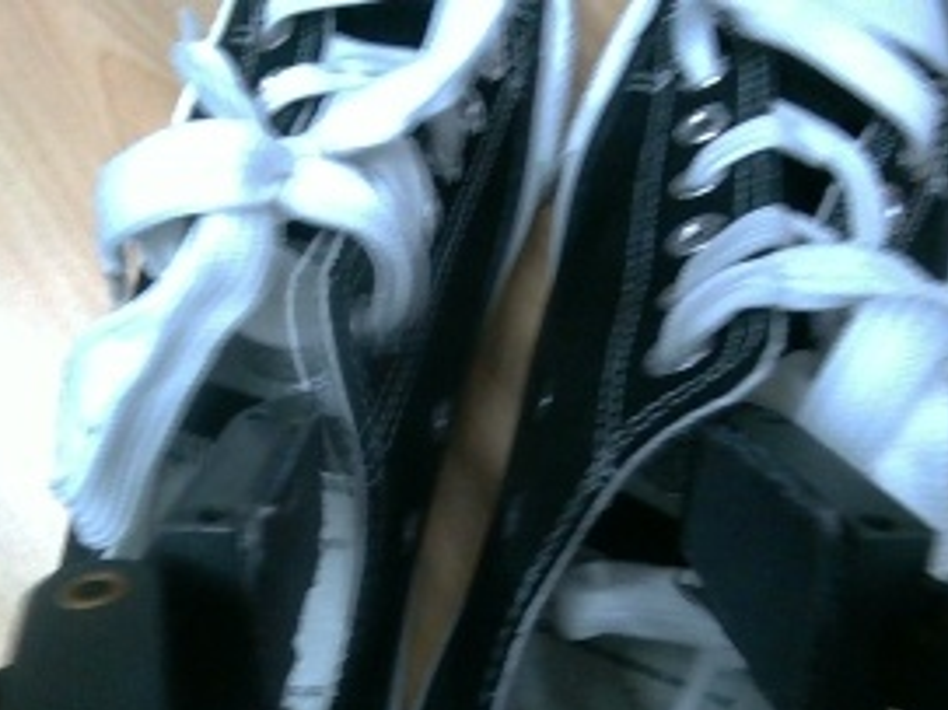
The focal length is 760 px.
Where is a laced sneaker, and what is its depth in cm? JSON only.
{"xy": [320, 211], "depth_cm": 10.7}
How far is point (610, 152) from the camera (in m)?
0.146
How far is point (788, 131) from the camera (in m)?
0.139
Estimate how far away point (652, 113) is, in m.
0.146
